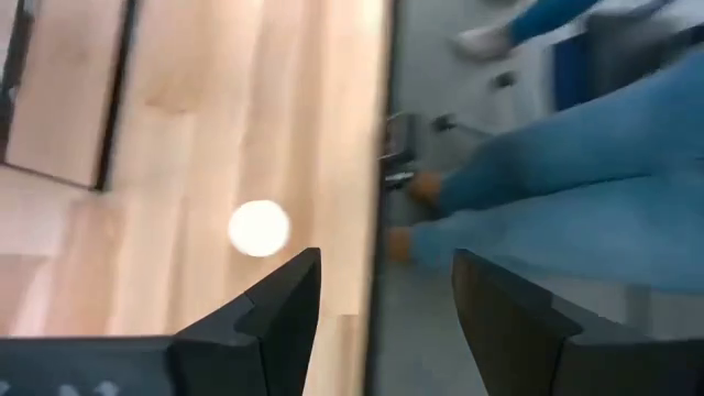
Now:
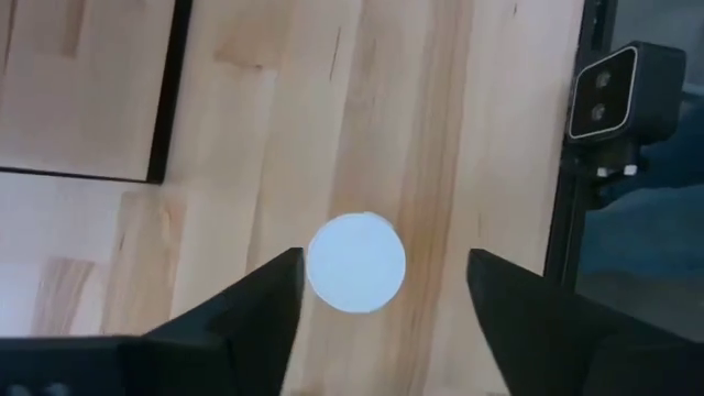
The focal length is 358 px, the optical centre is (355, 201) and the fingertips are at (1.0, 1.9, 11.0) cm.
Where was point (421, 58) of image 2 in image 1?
[292, 113]
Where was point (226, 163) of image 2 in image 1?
[157, 177]
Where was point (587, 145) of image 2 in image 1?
[386, 162]
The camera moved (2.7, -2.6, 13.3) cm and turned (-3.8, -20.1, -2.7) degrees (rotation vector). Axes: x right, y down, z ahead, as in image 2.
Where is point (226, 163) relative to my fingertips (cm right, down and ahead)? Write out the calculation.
Same point in image 1: (157, 177)
Lens distortion: small
With the camera's turn undone = (157, 177) rotated by (3.8, 20.1, 2.7) degrees = (300, 151)
Disparity in x = 300 - 226 = 74 px
Pixels from centre = 300 - 355 = -55 px
Depth = (focal length * move right - pixels from centre * move ahead) / disparity = (358 * 2.7 - (-55) * 13.3) / 74 = (966.6 - (-731.5)) / 74 = 1698.1 / 74 = 22.9 cm
Right of the camera = (x - centre x) * depth / focal length = (226 - 355) * 22.9 / 358 = -8.3 cm
Down from the camera = (y - centre y) * depth / focal length = (163 - 201) * 22.9 / 358 = -2.4 cm
Offset = (right, down, depth) - fingertips = (-8.3, -2.4, 22.9) - (1.0, 1.9, 11.0) = (-9.3, -4.3, 11.9) cm
If I closed now, would that point be between the fingertips? no
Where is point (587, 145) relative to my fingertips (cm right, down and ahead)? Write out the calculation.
Same point in image 1: (386, 162)
Lens distortion: small
With the camera's turn undone = (386, 162) rotated by (3.8, 20.1, 2.7) degrees = (526, 137)
Disparity in x = 526 - 587 = -61 px
Pixels from centre = 526 - 355 = 171 px
Depth = (focal length * move right - pixels from centre * move ahead) / disparity = (358 * 2.7 - 171 * 13.3) / (-61) = (966.6 - 2274.3) / (-61) = -1307.7 / (-61) = 21.4 cm
Right of the camera ~ 14.1 cm
Down from the camera ~ -3.4 cm
Offset = (right, down, depth) - fingertips = (14.1, -3.4, 21.4) - (1.0, 1.9, 11.0) = (13.1, -5.3, 10.4) cm
If I closed now, would that point be between the fingertips? no
